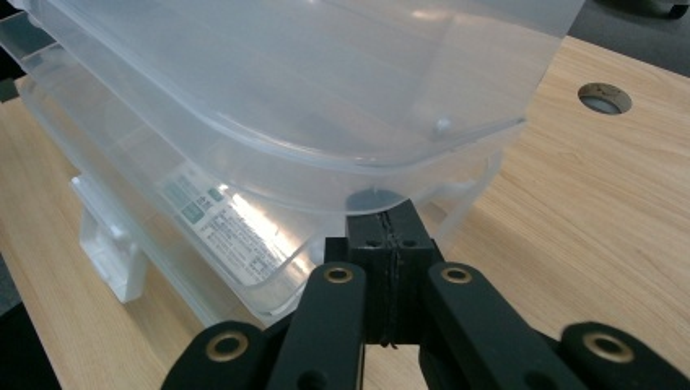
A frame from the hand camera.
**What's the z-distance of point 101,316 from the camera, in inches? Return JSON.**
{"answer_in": 10.5}

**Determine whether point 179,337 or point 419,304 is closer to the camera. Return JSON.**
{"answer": "point 419,304"}

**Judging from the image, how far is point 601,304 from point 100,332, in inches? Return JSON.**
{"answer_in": 14.3}

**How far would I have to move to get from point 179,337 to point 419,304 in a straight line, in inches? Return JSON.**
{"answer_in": 9.1}

